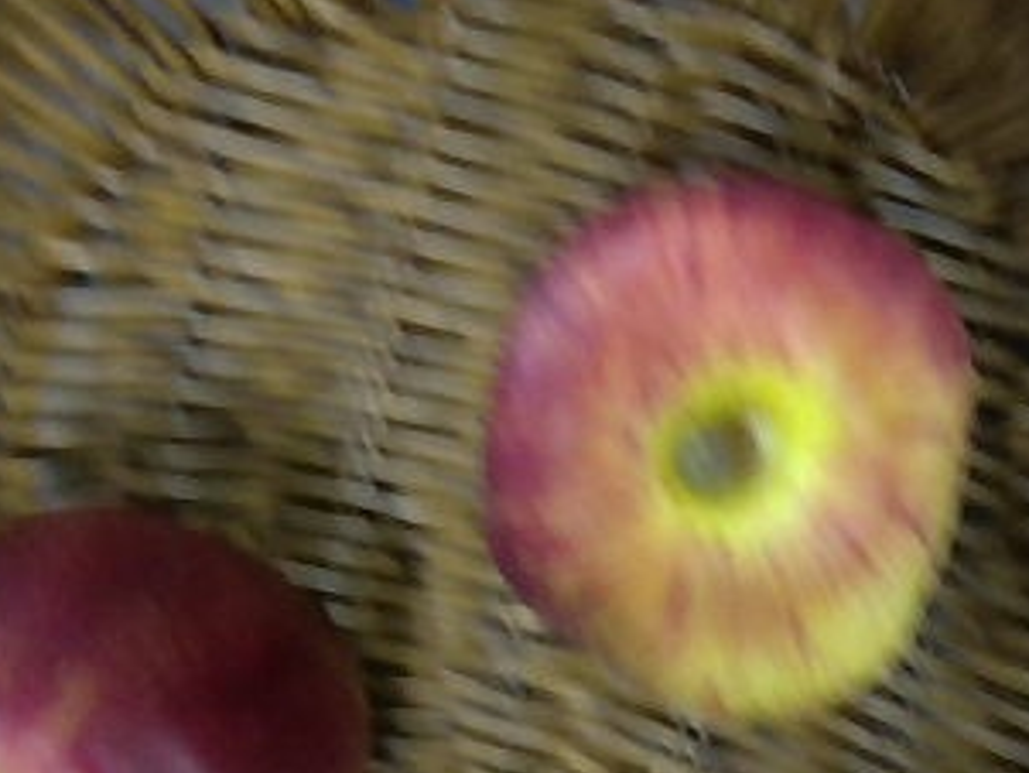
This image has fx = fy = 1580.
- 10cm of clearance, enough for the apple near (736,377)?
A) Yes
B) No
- A
